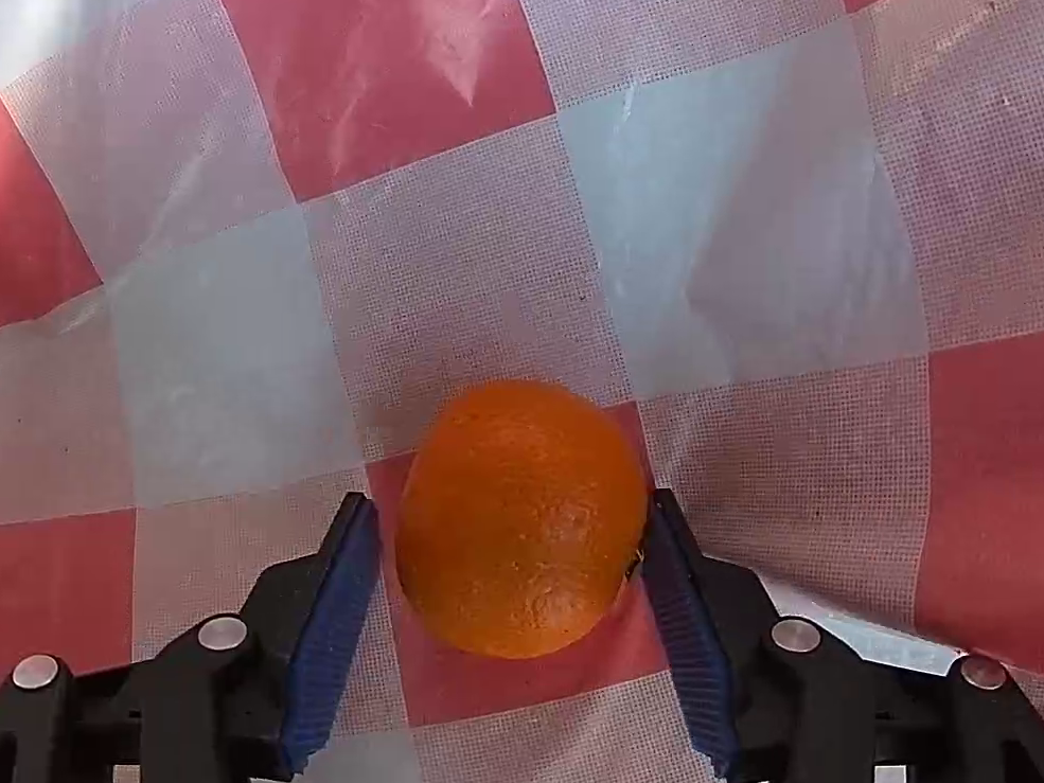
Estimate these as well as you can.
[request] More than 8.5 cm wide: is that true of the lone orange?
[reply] No.
